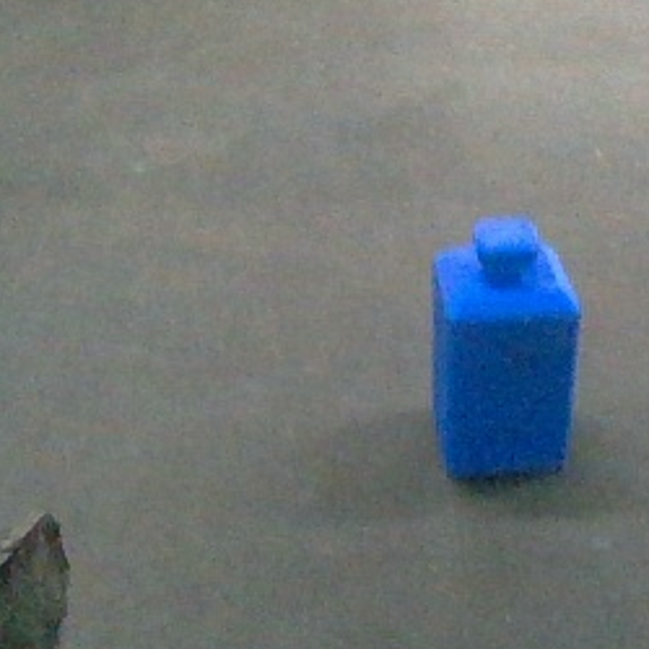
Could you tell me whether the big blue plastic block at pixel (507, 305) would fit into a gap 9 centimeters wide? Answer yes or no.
yes

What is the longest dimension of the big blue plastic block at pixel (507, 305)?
~9.4 centimeters

